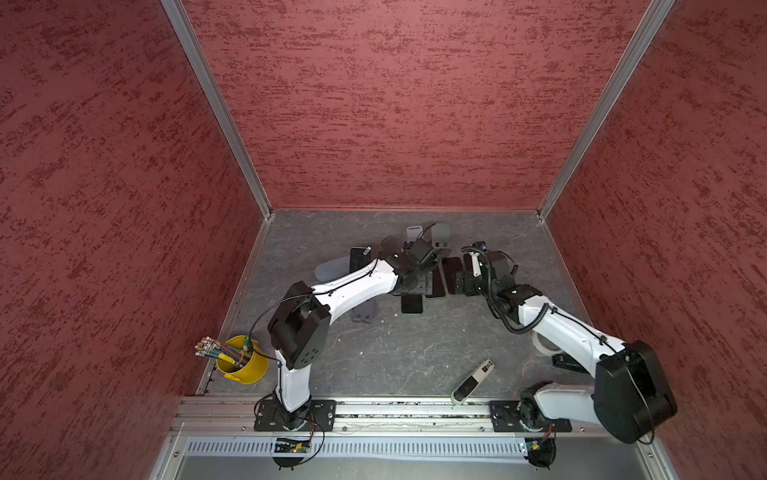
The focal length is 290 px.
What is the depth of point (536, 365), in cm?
84.9
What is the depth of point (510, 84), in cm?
86.1
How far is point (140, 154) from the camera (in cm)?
64.3
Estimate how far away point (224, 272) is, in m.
0.97
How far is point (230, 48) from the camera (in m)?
0.80
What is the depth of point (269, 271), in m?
1.05
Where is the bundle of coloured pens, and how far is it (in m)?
(207, 346), 0.697 m
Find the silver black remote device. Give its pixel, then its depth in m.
(459, 396), 0.761 m
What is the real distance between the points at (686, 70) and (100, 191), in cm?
127.7
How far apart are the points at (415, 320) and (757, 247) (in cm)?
76.0
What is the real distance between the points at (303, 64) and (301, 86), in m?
0.06
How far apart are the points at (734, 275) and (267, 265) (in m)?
1.24
